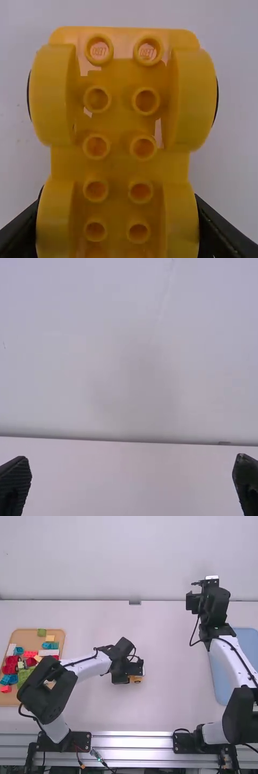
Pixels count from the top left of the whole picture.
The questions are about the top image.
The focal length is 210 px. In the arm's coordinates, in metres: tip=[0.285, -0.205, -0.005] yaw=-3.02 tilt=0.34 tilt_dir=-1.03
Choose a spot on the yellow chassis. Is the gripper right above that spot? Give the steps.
Yellow chassis: at (121, 126)
Spot straight below the gripper: (116, 207)
Gap right in the picture ≈ 0.005 m
Gap up in the picture ≈ 0.039 m
Picture right, in the arm's axes = (cos(yaw), sin(yaw)) = (cos(-3.02), sin(-3.02)) = (-0.993, -0.121)
Picture up, in the arm's axes = (-sin(yaw), cos(yaw)) = (0.121, -0.993)
Move = gap right × picture right + gap up × picture up = 0.005 × (-0.993, -0.121) + 0.039 × (0.121, -0.993) = (0.000, -0.039) m
Target = tip + move = (0.285, -0.205) + (0.000, -0.039) = (0.285, -0.244) m
Length of the move = √(0.000² + (-0.039)²) = 0.039 m
Lined up (within 0.02 m)? 0.039 ≥ 0.02, so no
